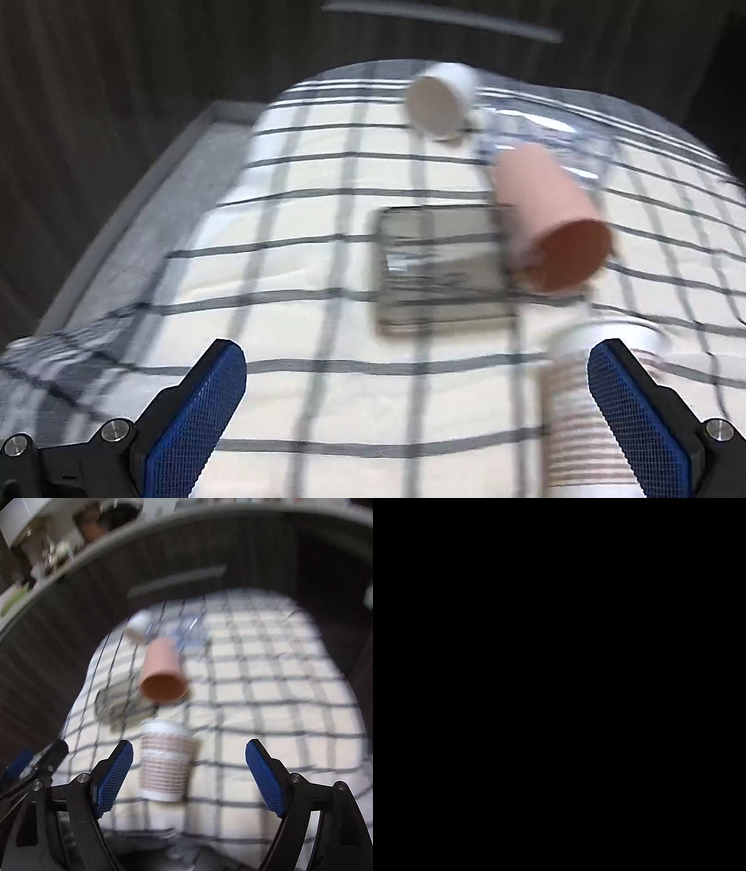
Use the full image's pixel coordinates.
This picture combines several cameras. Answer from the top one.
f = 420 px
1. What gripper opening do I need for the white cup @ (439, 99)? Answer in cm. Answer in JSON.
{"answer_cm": 7.1}
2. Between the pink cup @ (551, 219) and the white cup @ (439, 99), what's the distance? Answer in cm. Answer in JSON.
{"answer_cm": 18.8}
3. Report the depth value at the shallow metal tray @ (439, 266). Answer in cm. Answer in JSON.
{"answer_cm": 29.2}
